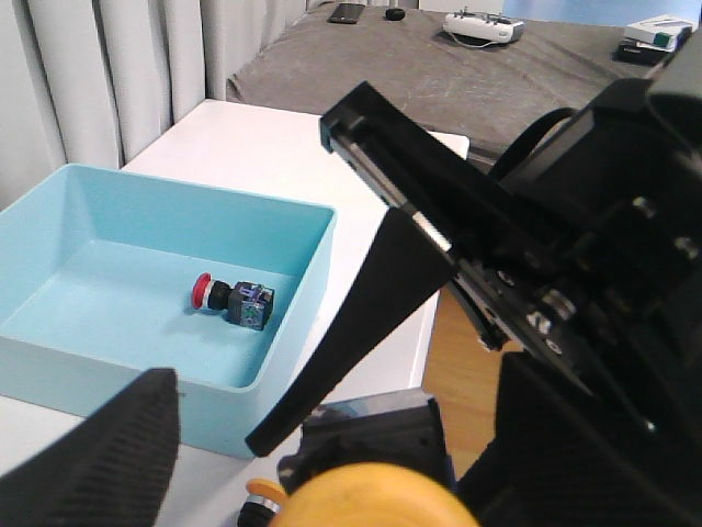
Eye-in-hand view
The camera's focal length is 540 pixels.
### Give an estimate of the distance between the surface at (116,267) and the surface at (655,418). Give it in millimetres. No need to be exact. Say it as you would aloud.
five hundred fifty-two millimetres

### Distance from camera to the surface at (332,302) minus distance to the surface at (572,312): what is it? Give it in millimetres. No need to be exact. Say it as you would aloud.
four hundred forty-two millimetres

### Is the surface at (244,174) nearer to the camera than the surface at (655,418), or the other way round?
the surface at (655,418)

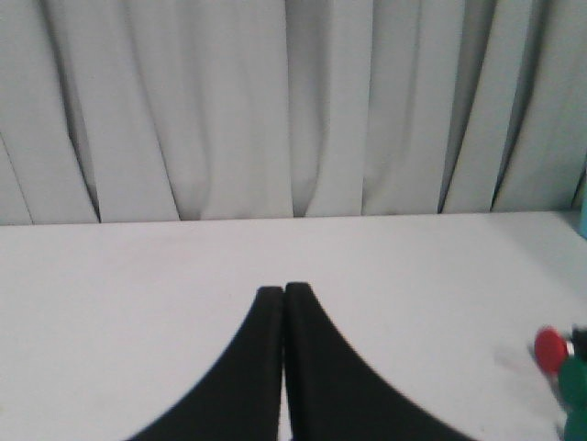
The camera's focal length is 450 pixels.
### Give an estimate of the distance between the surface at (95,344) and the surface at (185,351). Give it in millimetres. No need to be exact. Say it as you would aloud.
eighty-five millimetres

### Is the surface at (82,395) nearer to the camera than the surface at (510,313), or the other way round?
the surface at (82,395)

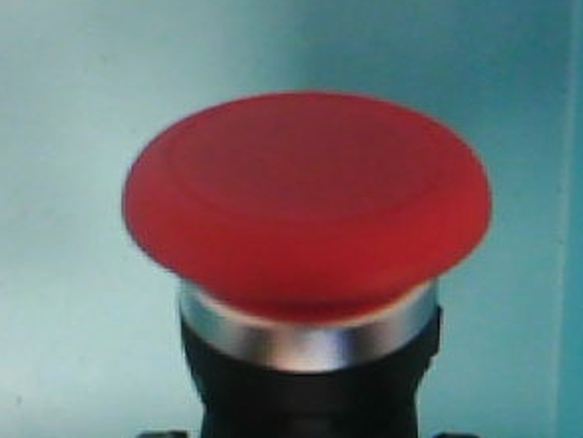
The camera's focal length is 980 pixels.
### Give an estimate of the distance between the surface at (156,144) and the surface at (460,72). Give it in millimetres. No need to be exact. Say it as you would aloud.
one hundred fourteen millimetres

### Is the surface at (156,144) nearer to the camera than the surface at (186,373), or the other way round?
the surface at (156,144)

